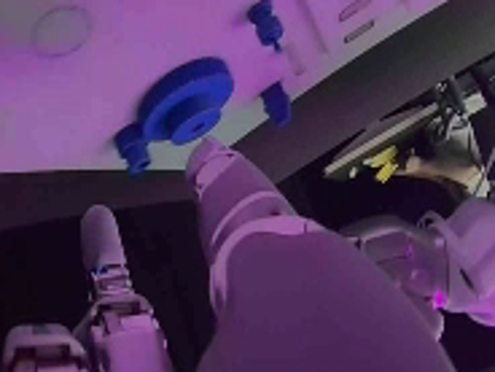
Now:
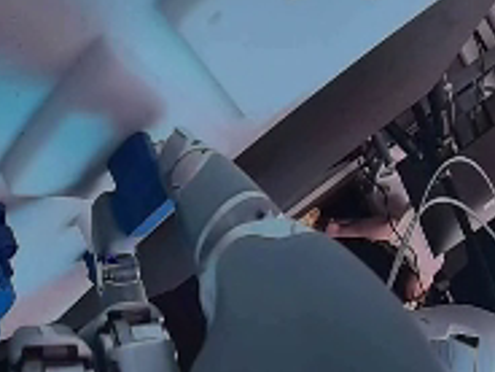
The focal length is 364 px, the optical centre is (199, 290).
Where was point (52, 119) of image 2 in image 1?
out of view
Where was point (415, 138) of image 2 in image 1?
out of view
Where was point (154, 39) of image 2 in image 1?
out of view
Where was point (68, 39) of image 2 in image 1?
out of view
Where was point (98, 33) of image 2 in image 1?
out of view
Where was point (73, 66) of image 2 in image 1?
out of view
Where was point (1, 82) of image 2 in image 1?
out of view
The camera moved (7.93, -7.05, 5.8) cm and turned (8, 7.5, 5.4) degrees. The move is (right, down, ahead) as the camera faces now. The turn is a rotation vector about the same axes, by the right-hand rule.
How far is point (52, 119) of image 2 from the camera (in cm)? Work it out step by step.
In image 1: out of view, so can't triangulate
Depth by eye: about 9.7 cm
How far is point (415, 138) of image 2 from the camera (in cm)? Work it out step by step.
In image 1: out of view, so can't triangulate
Depth by eye: about 68.7 cm
